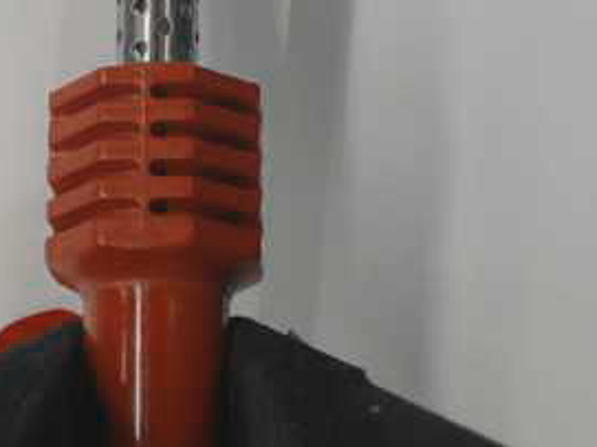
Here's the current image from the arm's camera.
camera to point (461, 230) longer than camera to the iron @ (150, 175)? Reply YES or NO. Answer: YES
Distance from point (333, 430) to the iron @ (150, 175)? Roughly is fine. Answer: 2 inches
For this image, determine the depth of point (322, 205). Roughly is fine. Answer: 9 inches
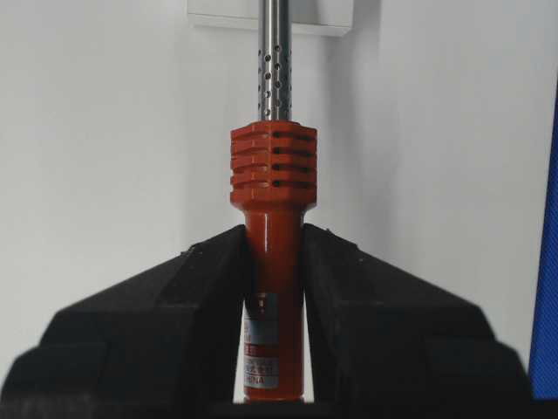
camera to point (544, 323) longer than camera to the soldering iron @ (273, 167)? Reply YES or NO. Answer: YES
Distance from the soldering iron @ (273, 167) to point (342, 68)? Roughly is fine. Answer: 3 inches
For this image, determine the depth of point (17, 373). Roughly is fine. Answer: 3 inches
